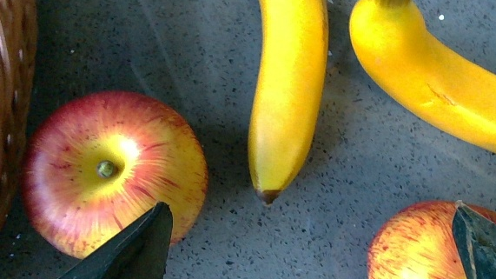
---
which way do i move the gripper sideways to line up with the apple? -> left
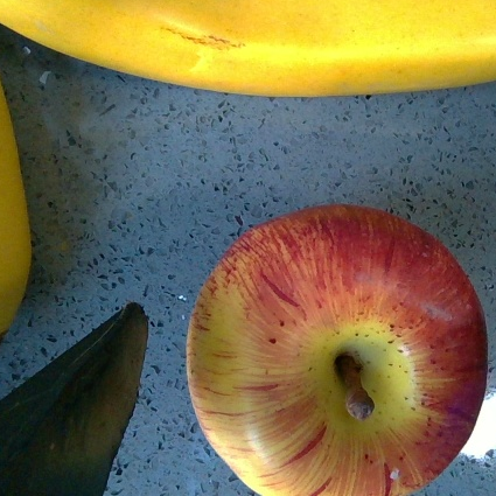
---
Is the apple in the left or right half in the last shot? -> right
